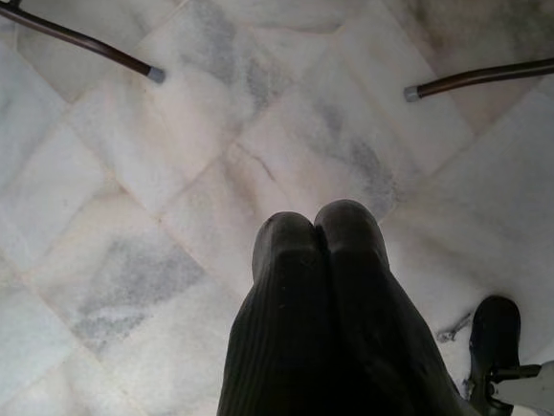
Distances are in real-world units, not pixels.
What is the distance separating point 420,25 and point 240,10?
13.04 inches

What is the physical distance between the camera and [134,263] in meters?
0.70

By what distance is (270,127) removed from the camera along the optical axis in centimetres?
69.9

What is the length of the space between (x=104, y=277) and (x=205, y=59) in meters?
0.44

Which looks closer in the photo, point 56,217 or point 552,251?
point 552,251

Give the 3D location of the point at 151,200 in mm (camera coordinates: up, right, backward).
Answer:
(14, -227, -711)

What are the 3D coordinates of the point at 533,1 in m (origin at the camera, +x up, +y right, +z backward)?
(0.368, 0.456, -0.678)

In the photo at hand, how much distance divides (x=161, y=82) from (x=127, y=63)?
0.07 meters

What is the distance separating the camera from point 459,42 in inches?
26.77

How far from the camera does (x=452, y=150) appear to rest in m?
0.66

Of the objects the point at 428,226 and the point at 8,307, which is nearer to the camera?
the point at 428,226

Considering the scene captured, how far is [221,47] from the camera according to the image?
2.385 feet

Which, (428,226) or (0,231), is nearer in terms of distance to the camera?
(428,226)

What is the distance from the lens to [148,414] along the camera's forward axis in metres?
0.68

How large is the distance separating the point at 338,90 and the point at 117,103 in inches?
16.21

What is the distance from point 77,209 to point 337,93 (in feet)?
1.70

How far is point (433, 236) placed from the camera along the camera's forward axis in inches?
25.48

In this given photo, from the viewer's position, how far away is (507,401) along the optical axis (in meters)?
0.51

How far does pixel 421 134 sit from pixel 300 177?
0.22m

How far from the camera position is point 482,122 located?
2.157 ft

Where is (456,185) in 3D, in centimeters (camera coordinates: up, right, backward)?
(3.9, 30.5, -65.1)
